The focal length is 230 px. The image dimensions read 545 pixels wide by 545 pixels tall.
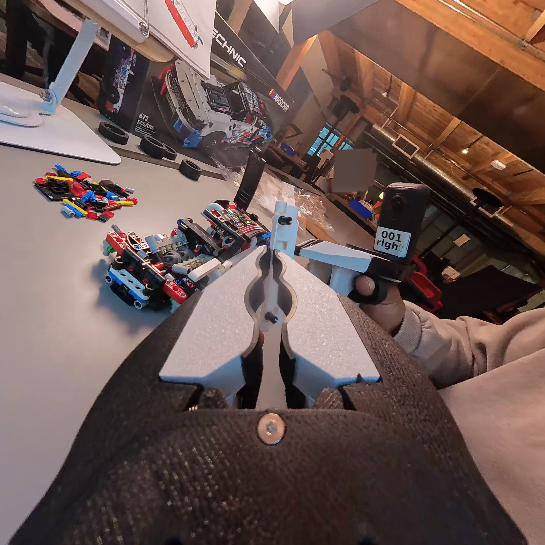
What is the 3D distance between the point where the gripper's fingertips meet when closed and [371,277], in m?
0.107

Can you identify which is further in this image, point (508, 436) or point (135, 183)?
point (135, 183)

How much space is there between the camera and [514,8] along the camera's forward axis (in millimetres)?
2483

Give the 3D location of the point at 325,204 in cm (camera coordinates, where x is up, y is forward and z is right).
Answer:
(42.6, 142.5, 32.8)

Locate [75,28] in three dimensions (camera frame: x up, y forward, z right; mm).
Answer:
(1185, 1110, -955)

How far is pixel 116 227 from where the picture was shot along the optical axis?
0.219 meters

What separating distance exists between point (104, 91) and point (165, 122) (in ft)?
0.348

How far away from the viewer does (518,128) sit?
3002 mm

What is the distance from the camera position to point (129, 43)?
0.925 feet

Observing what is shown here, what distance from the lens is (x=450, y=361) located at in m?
0.309

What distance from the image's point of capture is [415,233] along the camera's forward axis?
25.3cm

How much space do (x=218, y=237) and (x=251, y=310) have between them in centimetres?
21.7

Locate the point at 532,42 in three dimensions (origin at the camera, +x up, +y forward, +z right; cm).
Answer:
(254.3, 252.8, 287.6)

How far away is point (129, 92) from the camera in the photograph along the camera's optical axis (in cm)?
42.7

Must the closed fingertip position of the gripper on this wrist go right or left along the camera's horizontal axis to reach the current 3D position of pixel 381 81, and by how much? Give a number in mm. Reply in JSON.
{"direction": "right", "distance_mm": 2381}

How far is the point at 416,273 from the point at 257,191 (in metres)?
0.847

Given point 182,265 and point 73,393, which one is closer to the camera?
point 73,393

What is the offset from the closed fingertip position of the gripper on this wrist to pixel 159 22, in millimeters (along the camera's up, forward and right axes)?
(310, 145, -147)

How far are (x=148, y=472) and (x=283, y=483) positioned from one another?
26 mm

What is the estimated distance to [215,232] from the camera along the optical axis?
29.8 centimetres

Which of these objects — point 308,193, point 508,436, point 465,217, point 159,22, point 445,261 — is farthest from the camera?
point 445,261

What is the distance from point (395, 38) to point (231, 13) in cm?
432.9

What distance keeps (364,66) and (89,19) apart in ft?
20.713

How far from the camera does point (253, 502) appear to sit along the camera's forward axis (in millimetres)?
40

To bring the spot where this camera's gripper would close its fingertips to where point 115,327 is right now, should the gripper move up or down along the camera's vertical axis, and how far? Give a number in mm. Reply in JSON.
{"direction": "down", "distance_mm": 55}

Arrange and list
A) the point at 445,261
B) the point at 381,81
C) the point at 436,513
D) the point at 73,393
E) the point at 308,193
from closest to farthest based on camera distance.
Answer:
the point at 436,513, the point at 73,393, the point at 308,193, the point at 445,261, the point at 381,81

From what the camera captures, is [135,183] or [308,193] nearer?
[135,183]
